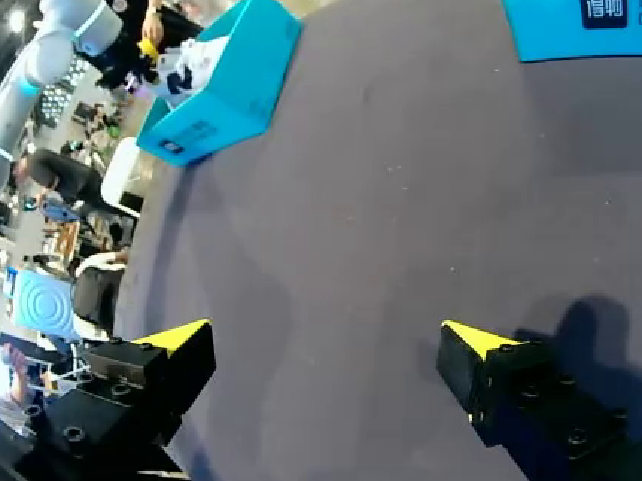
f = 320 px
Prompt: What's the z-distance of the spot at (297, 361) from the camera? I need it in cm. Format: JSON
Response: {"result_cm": 34.1}

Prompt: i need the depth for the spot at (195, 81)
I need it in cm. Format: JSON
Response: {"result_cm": 54.3}

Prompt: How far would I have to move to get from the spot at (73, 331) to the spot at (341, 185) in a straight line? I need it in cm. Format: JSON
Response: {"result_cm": 228.3}

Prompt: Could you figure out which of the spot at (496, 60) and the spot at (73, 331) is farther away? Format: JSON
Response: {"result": "spot at (73, 331)"}

